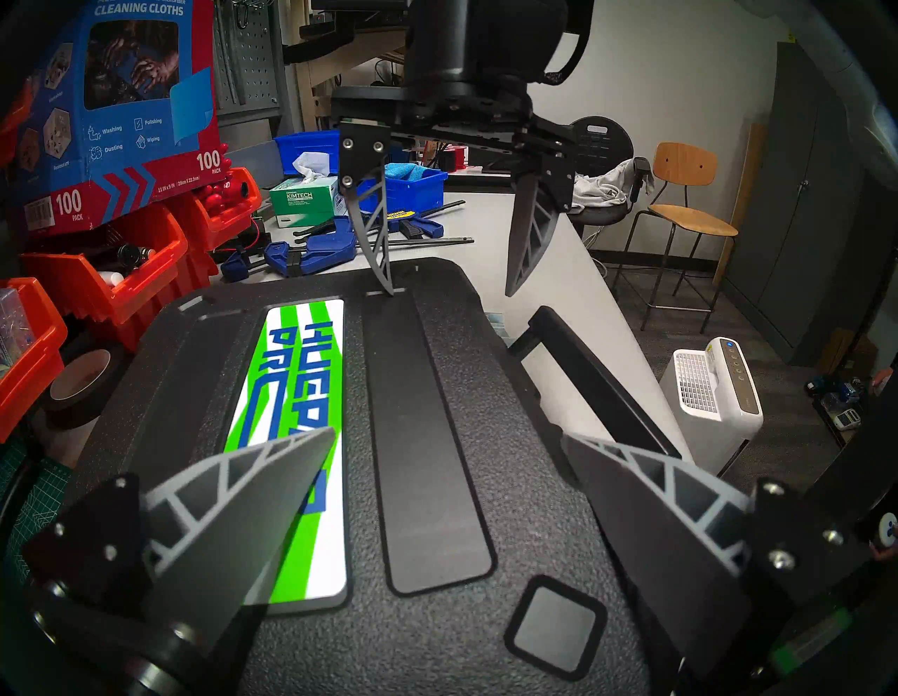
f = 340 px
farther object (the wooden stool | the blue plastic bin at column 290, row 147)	The wooden stool.
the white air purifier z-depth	37.8 in.
